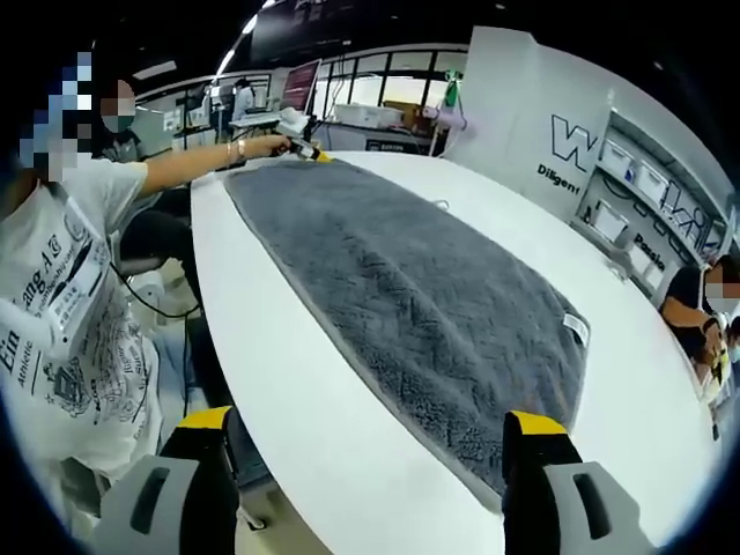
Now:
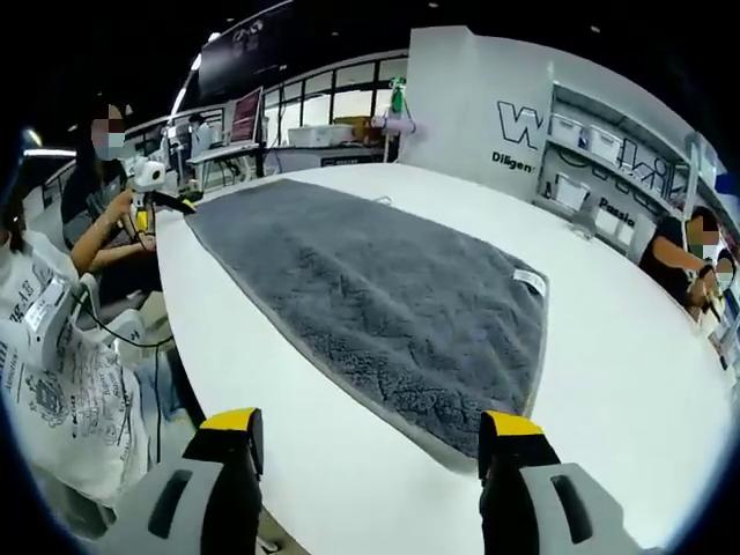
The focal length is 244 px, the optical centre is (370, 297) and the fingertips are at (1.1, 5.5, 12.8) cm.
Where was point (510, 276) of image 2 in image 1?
[560, 320]
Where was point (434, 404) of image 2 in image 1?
[491, 454]
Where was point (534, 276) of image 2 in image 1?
[580, 324]
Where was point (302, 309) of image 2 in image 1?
[370, 333]
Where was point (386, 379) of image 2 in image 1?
[456, 429]
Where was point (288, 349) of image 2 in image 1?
[352, 377]
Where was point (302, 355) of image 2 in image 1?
[369, 388]
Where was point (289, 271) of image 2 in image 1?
[350, 278]
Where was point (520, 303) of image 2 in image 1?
[566, 351]
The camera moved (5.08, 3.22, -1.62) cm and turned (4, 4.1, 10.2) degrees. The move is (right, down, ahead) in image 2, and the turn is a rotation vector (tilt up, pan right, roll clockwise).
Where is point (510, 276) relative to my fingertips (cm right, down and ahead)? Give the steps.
In image 1: (560, 320)
Lens distortion: large, but it has little effect on this depth
Corrected for the turn = (560, 320) rotated by (-4, -4.1, -10.2) degrees = (537, 305)
Shift in y = 305 - 276 = 29 px
Pixels from centre = 305 - 297 = 8 px
Depth = (focal length * move down - pixels from centre * move ahead) / shift = (244 * 3.22 - 8 * (-1.62)) / 29 = (785.68 - (-12.96)) / 29 = 798.64 / 29 = 27.5 cm
Right of the camera ~ 17.8 cm
Down from the camera ~ -2.7 cm
From the fingertips = (right, down, depth) - fingertips = (17.8, -2.7, 27.5) - (1.1, 5.5, 12.8) = (16.7, -8.2, 14.7) cm
If I closed now, would that point be between the fingertips? no
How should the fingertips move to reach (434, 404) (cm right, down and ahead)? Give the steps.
In image 1: (491, 454)
Lens distortion: too large to triangulate
Depth ~ 14.4 cm
Right of the camera ~ 4.1 cm
Down from the camera ~ 6.9 cm
From the fingertips = (right, down, depth) - fingertips = (4.1, 6.9, 14.4) - (1.1, 5.5, 12.8) = (3.0, 1.4, 1.6) cm
If I closed now, would that point be between the fingertips? no
